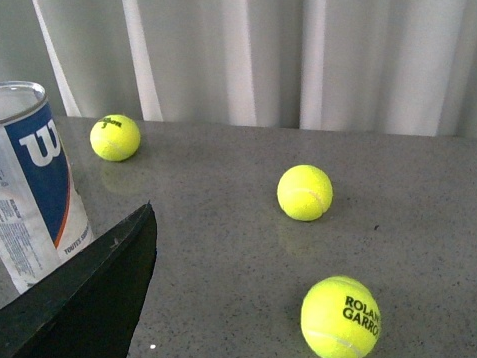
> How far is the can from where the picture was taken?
Approx. 11.3 inches
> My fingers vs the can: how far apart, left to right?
8.0 inches left
